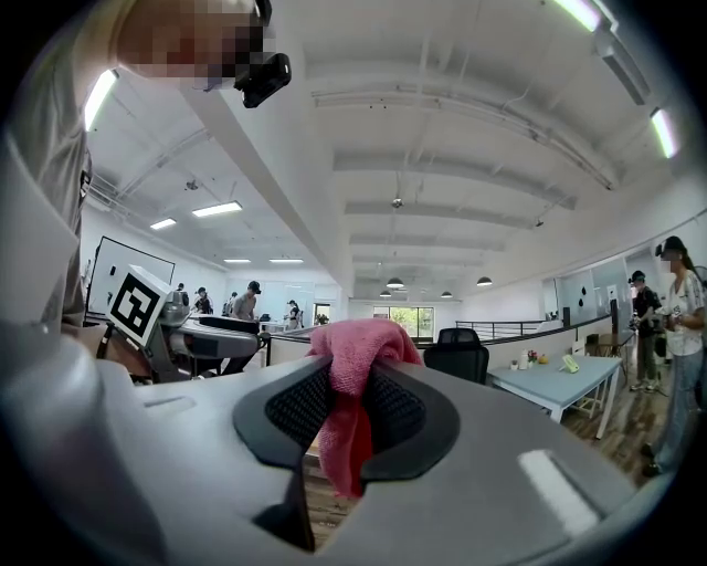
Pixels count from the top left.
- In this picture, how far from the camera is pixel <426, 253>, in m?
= 5.93
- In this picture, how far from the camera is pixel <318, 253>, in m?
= 2.66
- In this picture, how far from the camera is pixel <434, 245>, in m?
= 5.13
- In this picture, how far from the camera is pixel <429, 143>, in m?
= 2.00
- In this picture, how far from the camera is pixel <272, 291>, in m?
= 6.06
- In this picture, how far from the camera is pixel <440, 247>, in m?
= 5.10
